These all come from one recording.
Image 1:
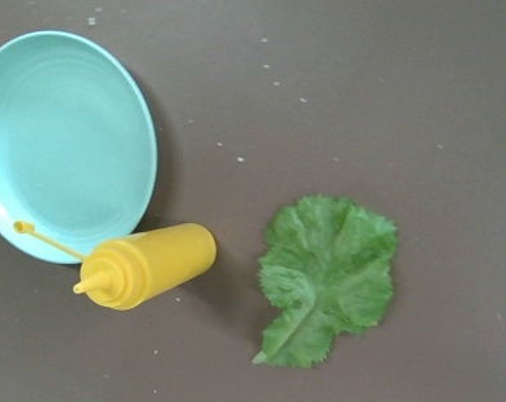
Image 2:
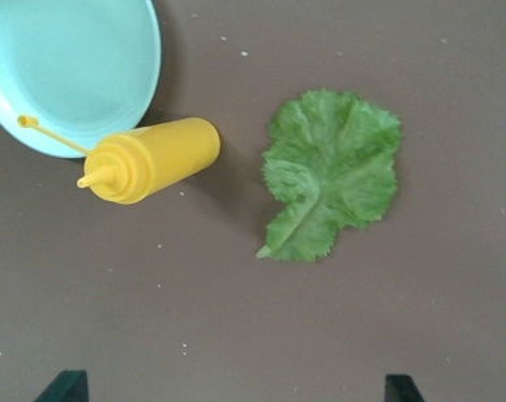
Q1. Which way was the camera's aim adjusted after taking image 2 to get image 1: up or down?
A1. up

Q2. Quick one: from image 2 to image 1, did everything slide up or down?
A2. down

